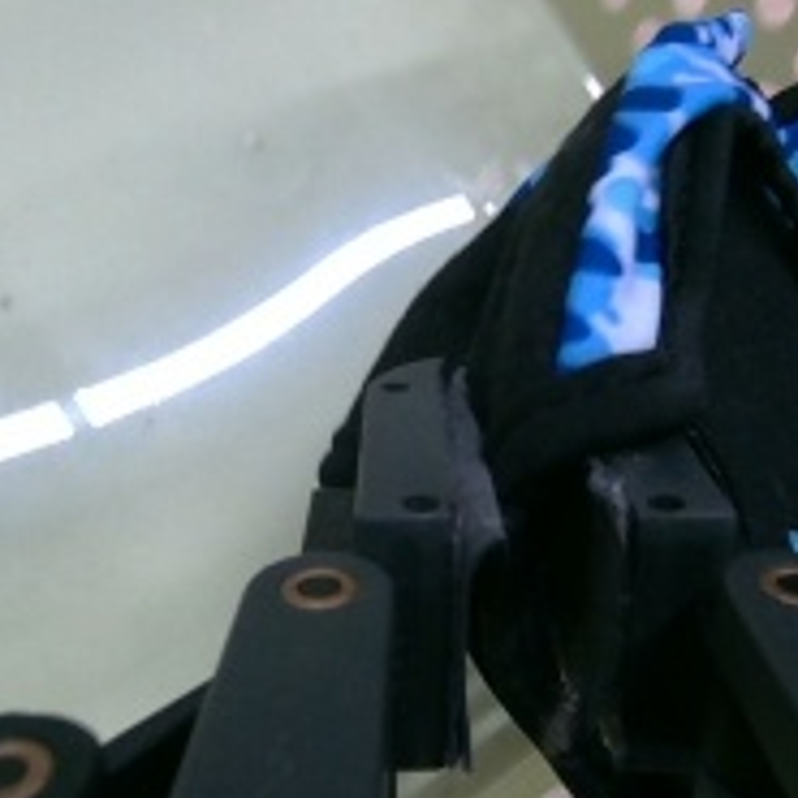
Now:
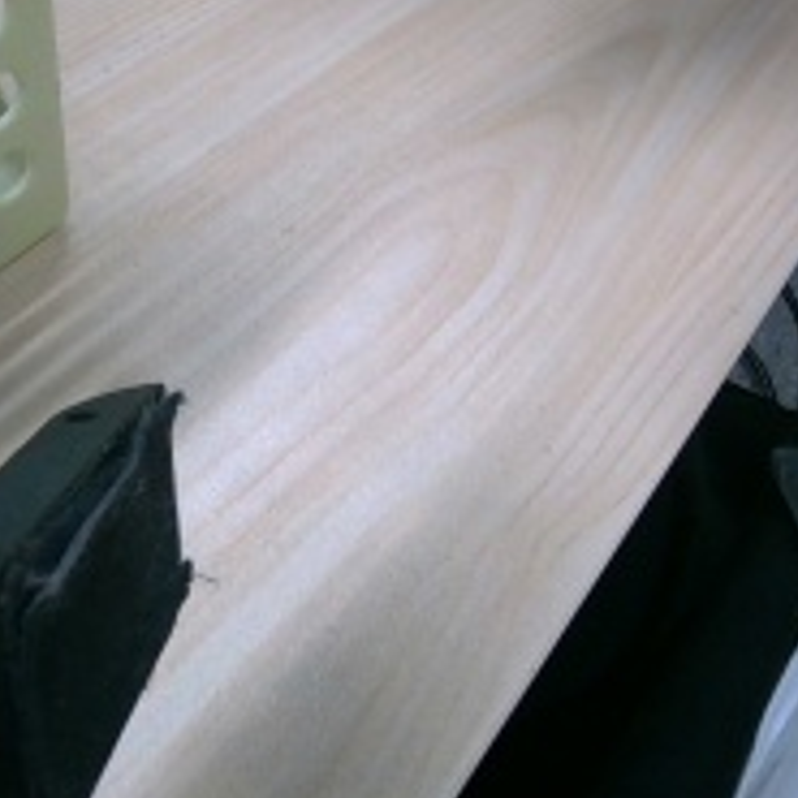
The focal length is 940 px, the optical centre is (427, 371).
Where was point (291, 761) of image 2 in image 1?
out of view
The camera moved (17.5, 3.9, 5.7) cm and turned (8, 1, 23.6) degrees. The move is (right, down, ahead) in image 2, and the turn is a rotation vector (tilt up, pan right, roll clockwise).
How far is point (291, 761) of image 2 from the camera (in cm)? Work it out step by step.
Same point in image 1: out of view, so can't triangulate
Depth ≈ 13.0 cm
